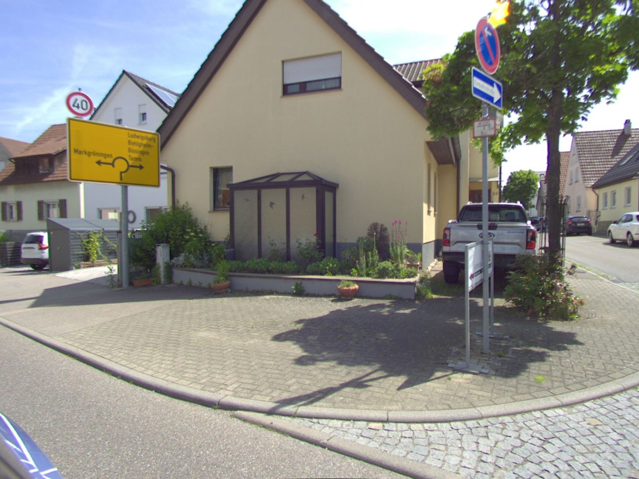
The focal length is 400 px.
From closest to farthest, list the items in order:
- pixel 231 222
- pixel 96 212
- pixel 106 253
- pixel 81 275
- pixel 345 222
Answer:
pixel 345 222, pixel 231 222, pixel 81 275, pixel 106 253, pixel 96 212

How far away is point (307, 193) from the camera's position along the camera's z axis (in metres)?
10.7

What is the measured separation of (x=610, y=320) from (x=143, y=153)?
11.1 metres

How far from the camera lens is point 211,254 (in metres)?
11.3

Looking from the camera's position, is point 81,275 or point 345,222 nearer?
point 345,222

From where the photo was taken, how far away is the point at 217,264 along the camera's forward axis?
9.32 meters

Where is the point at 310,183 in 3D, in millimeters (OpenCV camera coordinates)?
(-194, -1301, 9505)

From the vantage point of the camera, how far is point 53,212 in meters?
28.0

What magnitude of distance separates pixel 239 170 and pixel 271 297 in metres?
4.69

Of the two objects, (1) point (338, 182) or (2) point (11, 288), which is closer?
(1) point (338, 182)

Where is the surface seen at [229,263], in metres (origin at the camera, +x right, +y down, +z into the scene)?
(-2.21, 0.57, 9.98)

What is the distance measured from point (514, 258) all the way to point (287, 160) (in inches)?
249

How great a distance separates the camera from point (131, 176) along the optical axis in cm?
1089

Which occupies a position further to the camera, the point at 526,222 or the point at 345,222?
the point at 345,222

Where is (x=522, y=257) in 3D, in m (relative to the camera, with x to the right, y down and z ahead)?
(3.36, 0.29, 6.49)

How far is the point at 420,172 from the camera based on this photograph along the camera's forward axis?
32.1 feet

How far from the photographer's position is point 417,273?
7.85 metres

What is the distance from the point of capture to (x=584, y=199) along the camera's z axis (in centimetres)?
3506

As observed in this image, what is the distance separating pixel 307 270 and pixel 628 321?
582 cm

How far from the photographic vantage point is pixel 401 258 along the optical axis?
845 cm

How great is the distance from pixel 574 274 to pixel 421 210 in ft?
13.5

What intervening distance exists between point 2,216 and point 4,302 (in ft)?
83.8

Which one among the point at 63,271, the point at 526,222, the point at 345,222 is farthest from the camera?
the point at 63,271
